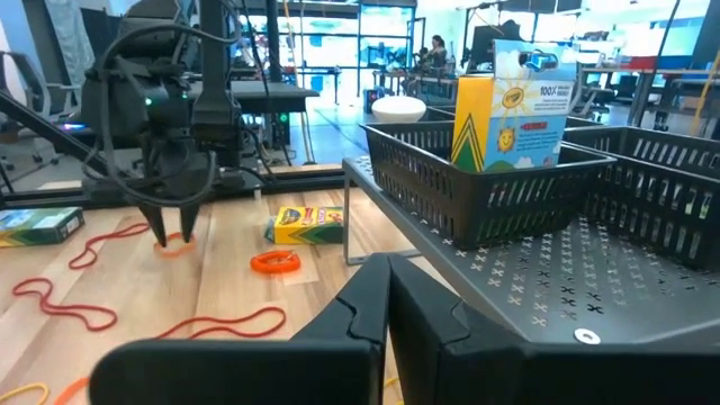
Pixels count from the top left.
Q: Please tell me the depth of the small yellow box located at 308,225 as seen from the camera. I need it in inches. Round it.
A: 20 inches.
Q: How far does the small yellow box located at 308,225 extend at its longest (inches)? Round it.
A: 4 inches.
